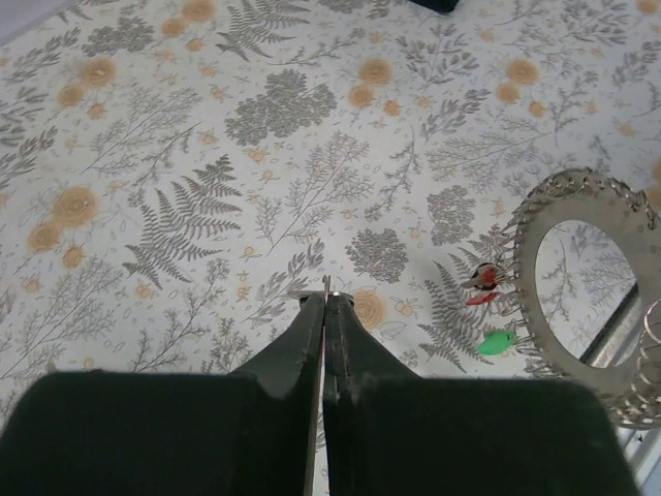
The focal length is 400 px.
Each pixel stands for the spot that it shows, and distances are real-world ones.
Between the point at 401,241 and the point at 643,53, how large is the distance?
1.375 ft

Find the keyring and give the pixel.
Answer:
[578, 346]

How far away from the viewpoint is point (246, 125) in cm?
44.9

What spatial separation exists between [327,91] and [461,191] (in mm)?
193

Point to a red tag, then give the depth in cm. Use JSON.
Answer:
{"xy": [480, 300], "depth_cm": 39.5}

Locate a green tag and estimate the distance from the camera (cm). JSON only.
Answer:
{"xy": [498, 342], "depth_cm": 38.3}

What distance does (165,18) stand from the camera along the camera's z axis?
1.623 feet

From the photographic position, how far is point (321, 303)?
132 millimetres

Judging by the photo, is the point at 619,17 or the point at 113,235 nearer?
the point at 113,235

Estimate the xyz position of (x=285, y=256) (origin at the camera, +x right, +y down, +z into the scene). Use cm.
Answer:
(-4.7, 0.3, 40.2)

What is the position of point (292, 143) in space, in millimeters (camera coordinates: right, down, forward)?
(-45, -122, 444)

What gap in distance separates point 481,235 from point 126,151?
391 mm

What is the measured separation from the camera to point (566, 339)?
0.387 meters

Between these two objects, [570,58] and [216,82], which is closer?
[216,82]

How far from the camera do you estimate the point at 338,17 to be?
1.659 ft

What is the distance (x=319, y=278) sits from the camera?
39.6 cm

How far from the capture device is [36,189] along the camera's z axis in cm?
41.4

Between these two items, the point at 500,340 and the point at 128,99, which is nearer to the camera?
the point at 500,340

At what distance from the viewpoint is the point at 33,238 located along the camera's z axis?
1.303 feet

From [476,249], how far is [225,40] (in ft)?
1.265
